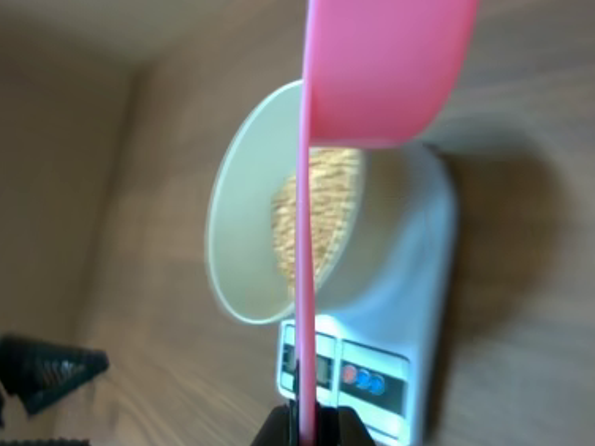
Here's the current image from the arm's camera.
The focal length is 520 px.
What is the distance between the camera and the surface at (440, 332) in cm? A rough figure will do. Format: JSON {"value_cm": 34}
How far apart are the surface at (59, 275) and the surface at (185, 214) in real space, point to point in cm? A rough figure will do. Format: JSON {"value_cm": 45}
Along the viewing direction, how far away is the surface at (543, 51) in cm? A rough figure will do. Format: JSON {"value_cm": 32}
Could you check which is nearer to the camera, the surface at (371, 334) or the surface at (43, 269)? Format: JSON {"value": "surface at (371, 334)"}
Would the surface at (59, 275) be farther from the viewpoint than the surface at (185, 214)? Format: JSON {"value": true}
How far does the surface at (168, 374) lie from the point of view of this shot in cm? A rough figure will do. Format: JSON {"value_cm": 65}
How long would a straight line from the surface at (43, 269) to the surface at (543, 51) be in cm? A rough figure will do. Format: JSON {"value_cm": 95}
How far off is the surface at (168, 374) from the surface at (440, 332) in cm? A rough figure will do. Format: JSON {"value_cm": 42}
